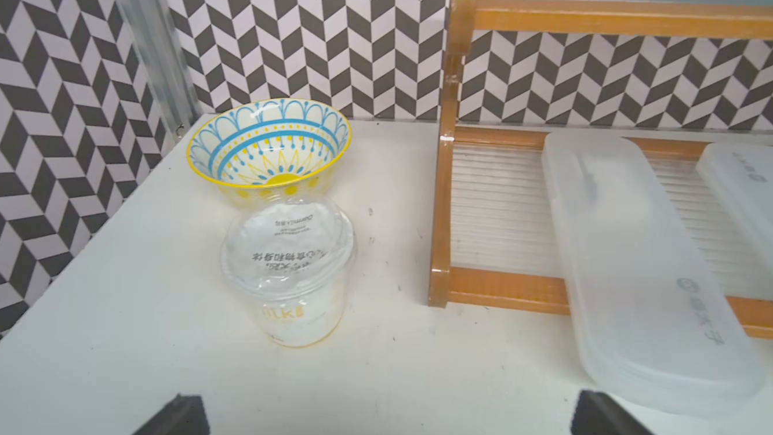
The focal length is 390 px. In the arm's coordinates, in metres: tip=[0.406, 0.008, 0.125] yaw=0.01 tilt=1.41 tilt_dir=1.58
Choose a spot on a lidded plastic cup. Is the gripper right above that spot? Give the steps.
Lidded plastic cup: at (286, 287)
Spot straight below the gripper: below the image
Gap right in the image: about -0.040 m
Gap up in the image: about 0.081 m
Image right, in the arm's axes = (cos(yaw), sin(yaw)) = (cos(0.01), sin(0.01)) = (1.000, 0.010)
Image up, in the arm's axes = (-sin(yaw), cos(yaw)) = (-0.010, 1.000)
Move = gap right * image right + gap up * image up = -0.040 * (1.000, 0.010) + 0.081 * (-0.010, 1.000) = (-0.041, 0.081) m
Target = tip + move = (0.406, 0.008) + (-0.041, 0.081) = (0.365, 0.089) m
Distance to move = sqrt((-0.041)^2 + 0.081^2) = 0.091 m
Lined up (within 0.02 m)? 0.091 >= 0.02, so no
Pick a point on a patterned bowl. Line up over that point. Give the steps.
Patterned bowl: at (269, 147)
Spot straight below the gripper: below the image
Gap right in the image: about -0.094 m
Gap up in the image: about 0.280 m
Image right, in the arm's axes = (cos(yaw), sin(yaw)) = (cos(0.01), sin(0.01)) = (1.000, 0.010)
Image up, in the arm's axes = (-sin(yaw), cos(yaw)) = (-0.010, 1.000)
Move = gap right * image right + gap up * image up = -0.094 * (1.000, 0.010) + 0.280 * (-0.010, 1.000) = (-0.097, 0.279) m
Target = tip + move = (0.406, 0.008) + (-0.097, 0.279) = (0.309, 0.287) m
Distance to move = sqrt((-0.097)^2 + 0.279^2) = 0.295 m
Lined up before moving (within 0.02 m)? 0.295 >= 0.02, so no
